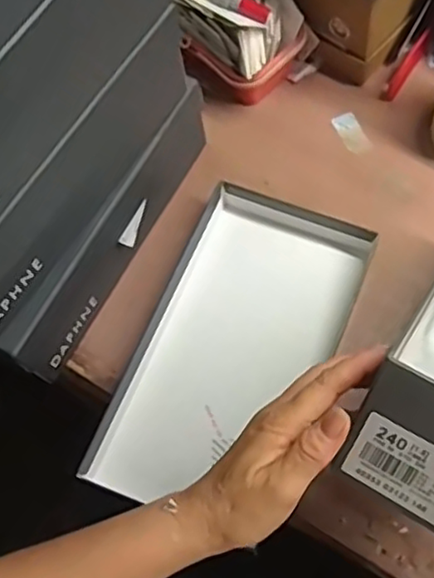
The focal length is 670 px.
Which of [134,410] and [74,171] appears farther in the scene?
[134,410]

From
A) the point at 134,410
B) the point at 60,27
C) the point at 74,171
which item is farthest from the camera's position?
the point at 134,410

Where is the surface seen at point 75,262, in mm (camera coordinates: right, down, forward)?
(-116, -20, 570)

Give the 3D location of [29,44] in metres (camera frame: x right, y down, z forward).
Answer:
(-0.112, -0.146, 0.430)

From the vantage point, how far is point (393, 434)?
0.359 metres

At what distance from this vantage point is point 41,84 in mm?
457

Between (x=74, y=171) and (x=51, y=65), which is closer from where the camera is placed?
(x=51, y=65)

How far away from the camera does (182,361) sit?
622mm

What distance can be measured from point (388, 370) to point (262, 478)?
91 mm

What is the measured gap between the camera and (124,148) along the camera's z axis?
576mm

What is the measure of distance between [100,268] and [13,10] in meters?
0.262

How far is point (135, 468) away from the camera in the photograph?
1.905ft

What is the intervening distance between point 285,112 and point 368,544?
1.449 feet

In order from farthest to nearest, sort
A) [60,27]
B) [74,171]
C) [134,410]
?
1. [134,410]
2. [74,171]
3. [60,27]

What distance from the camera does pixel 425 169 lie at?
67.7cm

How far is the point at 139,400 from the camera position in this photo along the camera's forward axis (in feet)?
1.982

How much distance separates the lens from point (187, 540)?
374 millimetres

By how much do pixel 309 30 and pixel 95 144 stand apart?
0.940ft

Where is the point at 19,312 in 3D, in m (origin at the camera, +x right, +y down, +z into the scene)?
(-0.158, 0.021, 0.557)

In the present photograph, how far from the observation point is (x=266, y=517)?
359 mm

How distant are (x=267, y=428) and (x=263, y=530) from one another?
5.7 centimetres

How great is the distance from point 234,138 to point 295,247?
0.468ft
